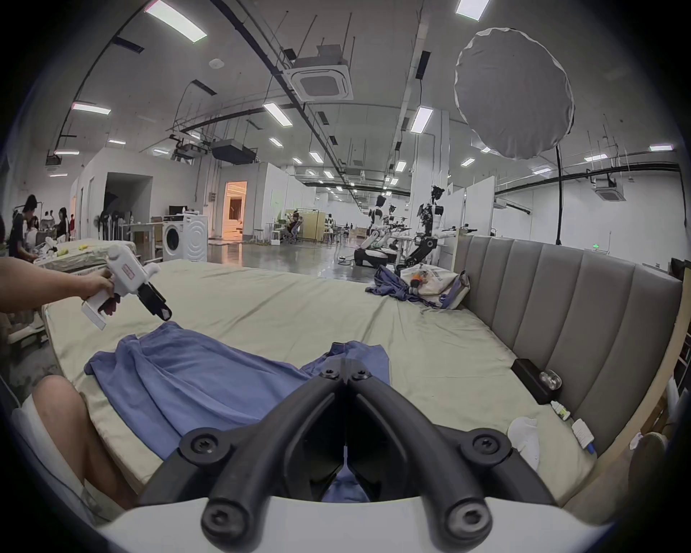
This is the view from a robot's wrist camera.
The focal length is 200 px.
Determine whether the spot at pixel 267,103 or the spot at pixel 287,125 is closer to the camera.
The spot at pixel 267,103

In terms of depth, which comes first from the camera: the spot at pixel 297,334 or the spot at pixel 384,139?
The spot at pixel 297,334

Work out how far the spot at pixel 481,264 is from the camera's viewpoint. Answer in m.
0.76 m

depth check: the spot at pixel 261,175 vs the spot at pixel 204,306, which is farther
The spot at pixel 261,175

